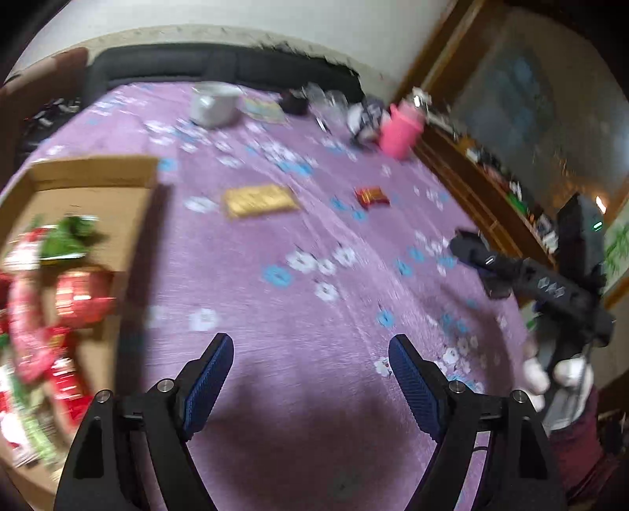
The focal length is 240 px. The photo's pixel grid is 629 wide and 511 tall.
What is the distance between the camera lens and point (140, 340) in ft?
0.419

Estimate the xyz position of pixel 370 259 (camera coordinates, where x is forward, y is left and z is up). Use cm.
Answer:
(26.1, -6.7, 1.3)

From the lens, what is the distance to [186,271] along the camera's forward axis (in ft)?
0.566

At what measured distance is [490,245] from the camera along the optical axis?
829 mm

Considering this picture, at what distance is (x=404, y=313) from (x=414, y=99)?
485 mm

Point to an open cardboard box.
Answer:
(94,173)

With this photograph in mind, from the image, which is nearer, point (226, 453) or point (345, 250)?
point (226, 453)

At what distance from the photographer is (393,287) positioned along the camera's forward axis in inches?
9.76

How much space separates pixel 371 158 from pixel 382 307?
1.207 feet

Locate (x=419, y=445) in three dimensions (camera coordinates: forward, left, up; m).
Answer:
(0.148, -0.092, -0.147)

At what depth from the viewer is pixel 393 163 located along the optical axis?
49.2 cm

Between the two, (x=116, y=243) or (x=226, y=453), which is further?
(x=116, y=243)

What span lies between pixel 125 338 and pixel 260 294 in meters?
0.110

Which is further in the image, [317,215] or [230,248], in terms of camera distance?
[317,215]

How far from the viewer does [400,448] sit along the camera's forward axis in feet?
0.472

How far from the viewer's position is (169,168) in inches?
9.02

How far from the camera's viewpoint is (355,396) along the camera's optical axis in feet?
0.533

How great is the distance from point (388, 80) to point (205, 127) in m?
1.818
